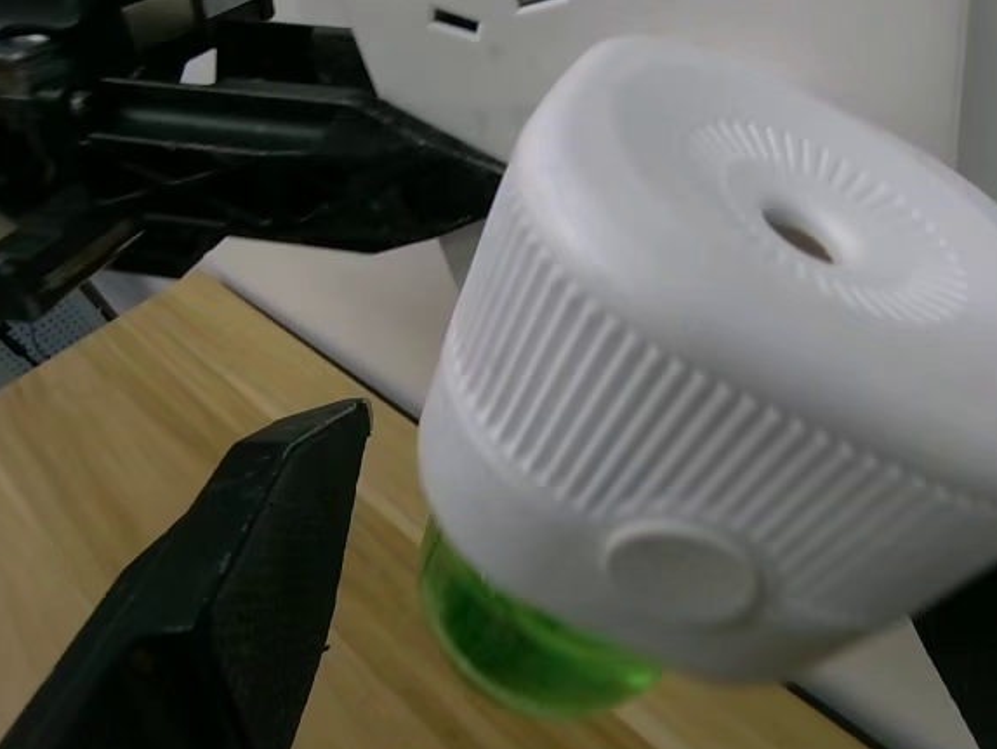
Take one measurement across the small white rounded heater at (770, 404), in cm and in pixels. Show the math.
True size: about 6.6 cm
Edges: (660, 659), (887, 134)
Size in pixels = sqrt((887 - 660)^2 + (659 - 134)^2) = 572 px
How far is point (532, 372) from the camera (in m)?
0.07
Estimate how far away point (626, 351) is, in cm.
6.1
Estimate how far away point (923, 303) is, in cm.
6.7
